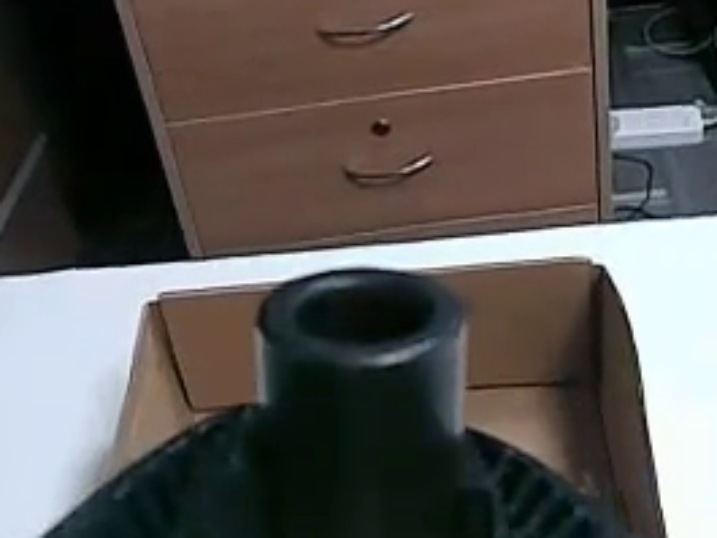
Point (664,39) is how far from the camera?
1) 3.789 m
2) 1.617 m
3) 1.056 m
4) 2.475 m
4
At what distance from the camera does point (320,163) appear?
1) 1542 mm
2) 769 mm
1
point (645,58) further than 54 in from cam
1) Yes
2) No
1
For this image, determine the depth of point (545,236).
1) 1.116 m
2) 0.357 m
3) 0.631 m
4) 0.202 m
3
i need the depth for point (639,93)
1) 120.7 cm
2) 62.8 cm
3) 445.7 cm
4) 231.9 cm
4
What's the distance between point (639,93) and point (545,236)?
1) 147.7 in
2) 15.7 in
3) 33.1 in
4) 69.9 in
4
